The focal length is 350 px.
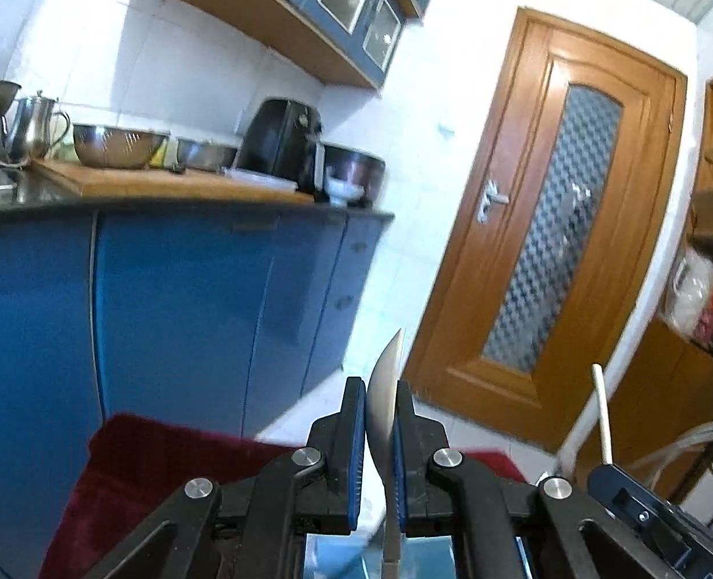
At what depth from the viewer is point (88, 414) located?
44.8 cm

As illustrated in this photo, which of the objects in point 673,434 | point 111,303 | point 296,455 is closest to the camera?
point 296,455

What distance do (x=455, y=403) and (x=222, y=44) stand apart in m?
1.763

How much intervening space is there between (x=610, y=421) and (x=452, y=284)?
35.72 inches

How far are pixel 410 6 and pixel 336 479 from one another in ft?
5.637

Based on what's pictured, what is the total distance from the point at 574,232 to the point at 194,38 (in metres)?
1.577

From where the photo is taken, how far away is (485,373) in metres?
1.482

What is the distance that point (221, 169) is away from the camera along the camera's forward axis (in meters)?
0.888

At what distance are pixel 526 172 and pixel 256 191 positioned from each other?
1115 millimetres

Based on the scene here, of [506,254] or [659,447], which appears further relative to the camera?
[506,254]

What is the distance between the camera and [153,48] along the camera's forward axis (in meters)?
0.711

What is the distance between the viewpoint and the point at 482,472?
7.0 cm

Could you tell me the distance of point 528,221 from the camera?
131.2 centimetres

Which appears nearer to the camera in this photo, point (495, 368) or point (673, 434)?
point (673, 434)

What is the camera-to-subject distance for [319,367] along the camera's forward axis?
144.8cm

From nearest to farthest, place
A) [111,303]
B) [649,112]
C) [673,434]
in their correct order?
[111,303], [673,434], [649,112]

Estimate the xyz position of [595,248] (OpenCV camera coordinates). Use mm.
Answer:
(981, -180, 1215)

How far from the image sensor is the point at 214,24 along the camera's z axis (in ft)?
2.767

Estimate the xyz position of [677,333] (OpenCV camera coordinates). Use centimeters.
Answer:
(108.4, 14.3, 82.4)

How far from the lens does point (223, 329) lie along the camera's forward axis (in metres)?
0.770

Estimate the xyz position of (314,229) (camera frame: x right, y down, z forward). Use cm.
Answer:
(-12.1, -17.2, 99.7)

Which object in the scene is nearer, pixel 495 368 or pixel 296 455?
pixel 296 455

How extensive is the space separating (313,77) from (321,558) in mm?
1721
